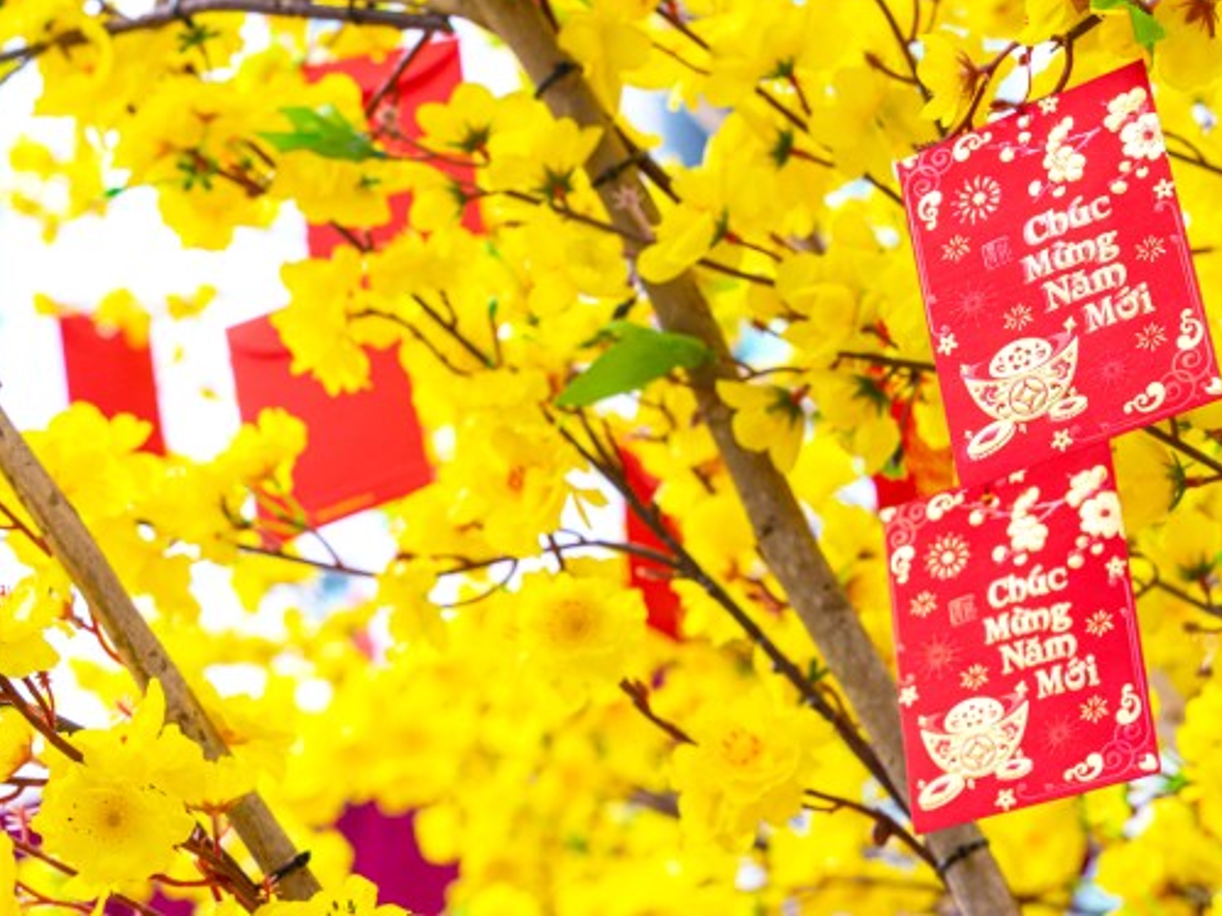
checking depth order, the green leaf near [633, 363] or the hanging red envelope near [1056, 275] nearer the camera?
The hanging red envelope
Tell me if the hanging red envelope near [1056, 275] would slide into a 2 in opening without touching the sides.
No
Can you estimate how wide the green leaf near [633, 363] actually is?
2.3 cm
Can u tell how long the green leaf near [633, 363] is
5.2 cm
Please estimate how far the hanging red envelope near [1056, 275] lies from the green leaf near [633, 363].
24.1 cm
